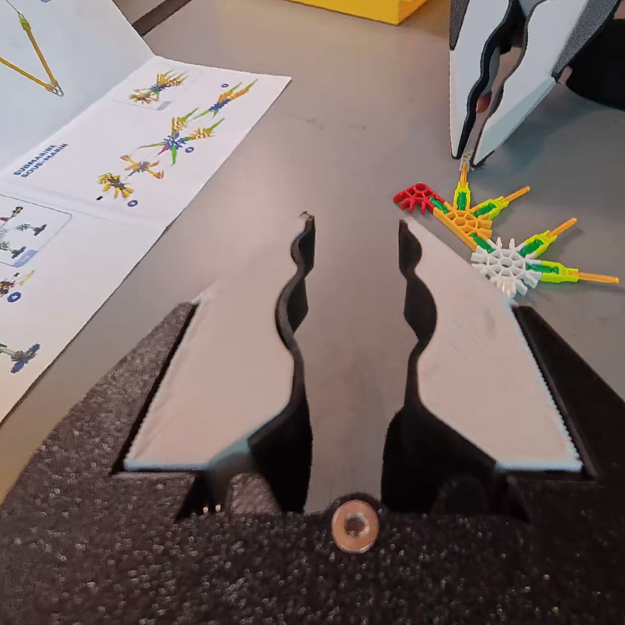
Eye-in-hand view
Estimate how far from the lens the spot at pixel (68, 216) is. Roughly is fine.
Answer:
29 cm
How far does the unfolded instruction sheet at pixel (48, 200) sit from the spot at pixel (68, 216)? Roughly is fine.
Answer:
3 cm
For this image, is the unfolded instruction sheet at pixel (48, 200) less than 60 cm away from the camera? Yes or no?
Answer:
Yes
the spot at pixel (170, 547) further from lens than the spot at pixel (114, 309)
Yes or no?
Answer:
No
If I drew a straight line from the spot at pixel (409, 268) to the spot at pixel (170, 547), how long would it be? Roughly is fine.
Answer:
9 cm
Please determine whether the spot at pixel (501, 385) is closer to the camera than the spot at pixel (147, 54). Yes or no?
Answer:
Yes
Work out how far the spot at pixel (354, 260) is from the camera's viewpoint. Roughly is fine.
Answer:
24 cm
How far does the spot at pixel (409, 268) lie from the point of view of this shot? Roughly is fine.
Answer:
12 cm
